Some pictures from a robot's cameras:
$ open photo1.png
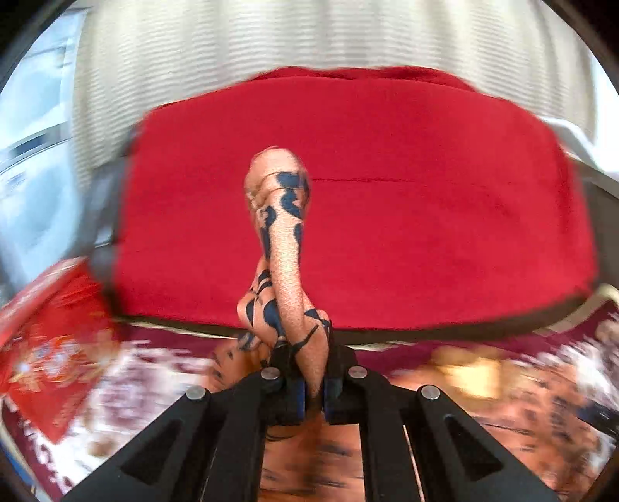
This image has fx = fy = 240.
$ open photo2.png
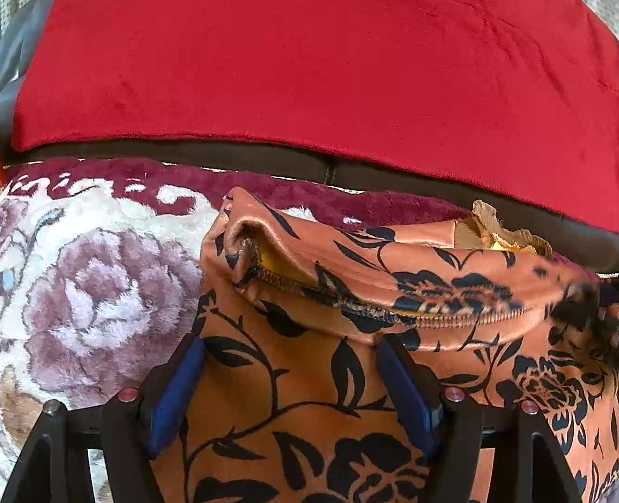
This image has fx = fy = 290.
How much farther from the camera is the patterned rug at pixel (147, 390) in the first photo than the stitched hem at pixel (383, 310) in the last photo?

0.13 m.

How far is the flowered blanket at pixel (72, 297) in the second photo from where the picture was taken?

0.15 m.

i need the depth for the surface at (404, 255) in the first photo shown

0.38 m.

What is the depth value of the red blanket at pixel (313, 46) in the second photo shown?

0.24 m.

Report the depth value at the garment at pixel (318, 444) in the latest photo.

0.09 m.

